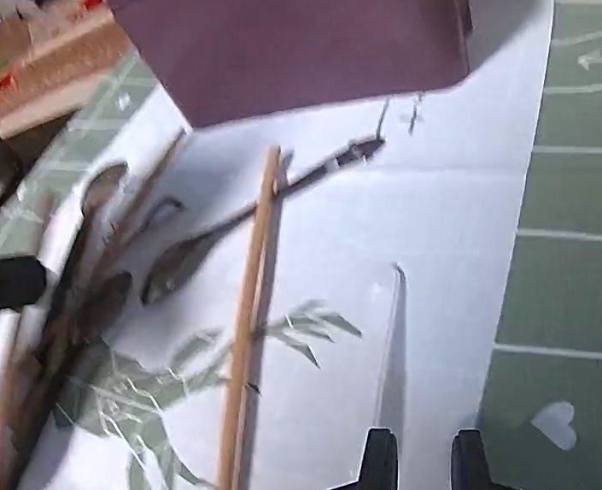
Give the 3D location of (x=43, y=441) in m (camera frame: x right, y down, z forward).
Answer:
(-0.130, 0.088, 0.221)

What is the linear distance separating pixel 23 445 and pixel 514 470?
224 mm

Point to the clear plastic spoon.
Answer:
[393,362]

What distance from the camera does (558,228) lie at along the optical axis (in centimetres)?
17.6

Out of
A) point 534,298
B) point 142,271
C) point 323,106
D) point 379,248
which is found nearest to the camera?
point 534,298

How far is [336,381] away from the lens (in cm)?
17.6

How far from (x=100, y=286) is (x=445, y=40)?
0.218m

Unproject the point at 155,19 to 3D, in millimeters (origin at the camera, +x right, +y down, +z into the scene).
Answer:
(-85, -124, 267)

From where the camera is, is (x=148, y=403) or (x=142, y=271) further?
(x=142, y=271)

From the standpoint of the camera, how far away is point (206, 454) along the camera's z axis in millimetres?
180

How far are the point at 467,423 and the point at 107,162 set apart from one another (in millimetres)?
311

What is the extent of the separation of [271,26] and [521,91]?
130 mm

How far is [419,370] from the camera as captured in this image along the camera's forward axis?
166mm

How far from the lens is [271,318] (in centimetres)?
20.7

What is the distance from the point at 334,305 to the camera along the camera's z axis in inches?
7.79

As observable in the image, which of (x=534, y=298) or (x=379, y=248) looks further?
(x=379, y=248)

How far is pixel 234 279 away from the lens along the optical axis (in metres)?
0.230

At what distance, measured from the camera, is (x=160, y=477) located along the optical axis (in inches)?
7.14
